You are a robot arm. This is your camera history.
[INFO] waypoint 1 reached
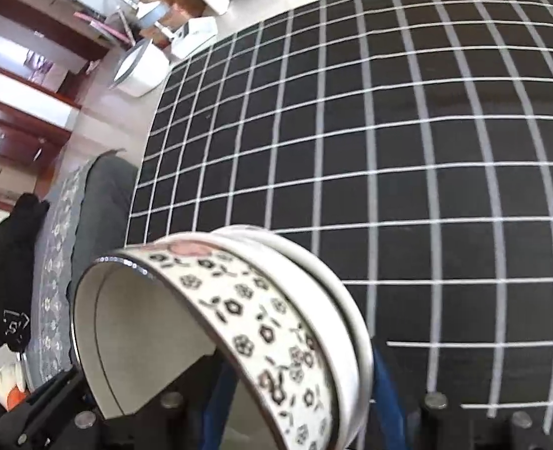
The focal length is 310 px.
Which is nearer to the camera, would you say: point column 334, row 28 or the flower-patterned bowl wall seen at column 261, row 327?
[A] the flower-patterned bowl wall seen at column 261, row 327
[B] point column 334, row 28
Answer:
A
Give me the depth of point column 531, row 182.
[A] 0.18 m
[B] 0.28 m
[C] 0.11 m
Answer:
A
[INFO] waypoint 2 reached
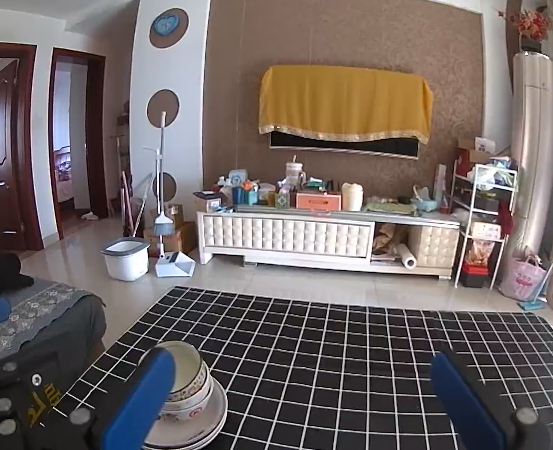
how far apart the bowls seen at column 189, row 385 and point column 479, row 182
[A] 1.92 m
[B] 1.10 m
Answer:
A
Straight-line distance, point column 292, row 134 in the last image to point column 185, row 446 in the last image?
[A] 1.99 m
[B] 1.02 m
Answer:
A
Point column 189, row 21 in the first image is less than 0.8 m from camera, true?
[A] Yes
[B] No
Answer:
B
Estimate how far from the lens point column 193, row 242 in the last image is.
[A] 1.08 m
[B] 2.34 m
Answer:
B
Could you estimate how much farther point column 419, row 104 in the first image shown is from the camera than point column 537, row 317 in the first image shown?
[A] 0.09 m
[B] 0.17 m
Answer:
A
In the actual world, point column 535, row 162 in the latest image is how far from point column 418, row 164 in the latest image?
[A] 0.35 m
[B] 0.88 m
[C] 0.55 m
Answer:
B
